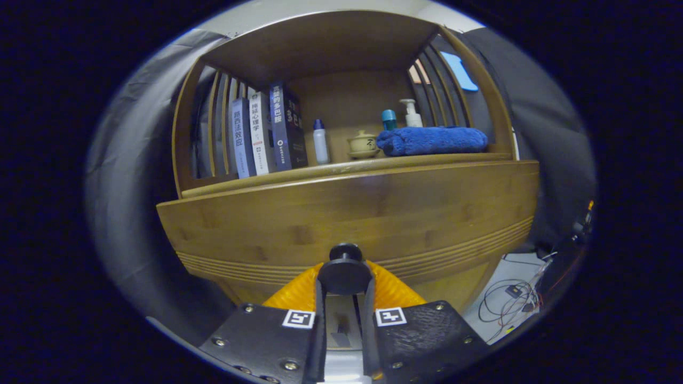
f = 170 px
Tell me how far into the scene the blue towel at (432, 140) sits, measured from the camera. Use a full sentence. By my estimate, the blue towel at (432, 140) is 22.6 cm from the camera.
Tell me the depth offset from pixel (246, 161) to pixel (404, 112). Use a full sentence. The camera's distance to pixel (404, 112) is greater than its distance to pixel (246, 161) by 11.9 cm.
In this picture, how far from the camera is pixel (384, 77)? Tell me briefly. The distance between the lens and pixel (384, 77) is 45.9 cm.
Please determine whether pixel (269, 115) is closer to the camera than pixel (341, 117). yes
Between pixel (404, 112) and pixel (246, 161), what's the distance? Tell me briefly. The distance separating pixel (404, 112) and pixel (246, 161) is roughly 51.0 cm.
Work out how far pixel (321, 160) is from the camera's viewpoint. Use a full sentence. From the viewpoint of this photo, pixel (321, 160) is 44.6 cm away.
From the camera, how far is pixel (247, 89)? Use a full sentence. Seen from the camera, pixel (247, 89) lies at a depth of 38.9 cm.
